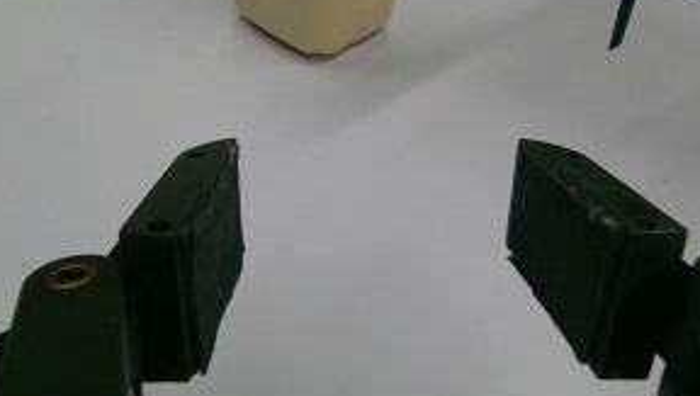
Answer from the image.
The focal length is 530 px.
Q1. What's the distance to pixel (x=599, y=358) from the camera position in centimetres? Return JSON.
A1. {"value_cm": 8.4}

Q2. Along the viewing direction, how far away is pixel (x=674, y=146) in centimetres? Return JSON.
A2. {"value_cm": 31.4}

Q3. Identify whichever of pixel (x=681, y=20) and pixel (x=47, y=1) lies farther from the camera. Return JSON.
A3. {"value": "pixel (x=681, y=20)"}

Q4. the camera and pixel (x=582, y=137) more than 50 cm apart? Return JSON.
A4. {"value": false}

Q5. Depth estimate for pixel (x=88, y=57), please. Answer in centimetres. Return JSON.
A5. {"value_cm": 28.9}

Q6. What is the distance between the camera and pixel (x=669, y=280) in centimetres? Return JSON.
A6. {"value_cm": 7.8}

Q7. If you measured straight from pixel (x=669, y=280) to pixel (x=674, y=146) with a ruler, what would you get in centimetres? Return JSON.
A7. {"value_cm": 28.1}

